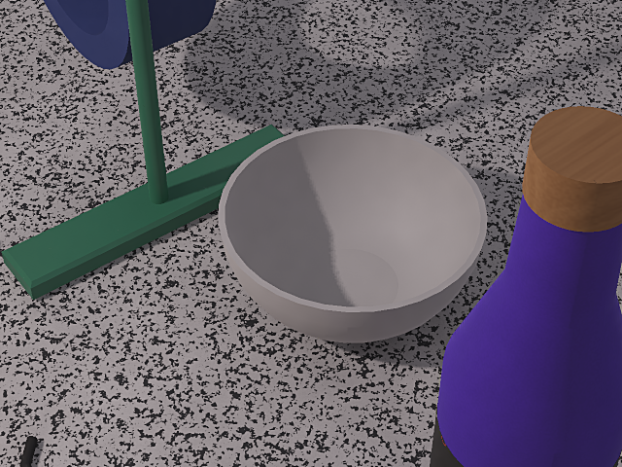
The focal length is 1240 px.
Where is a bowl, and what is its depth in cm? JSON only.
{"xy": [352, 231], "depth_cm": 61.1}
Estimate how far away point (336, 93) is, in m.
0.70
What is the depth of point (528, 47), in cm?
72.9
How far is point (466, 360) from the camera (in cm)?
36.8
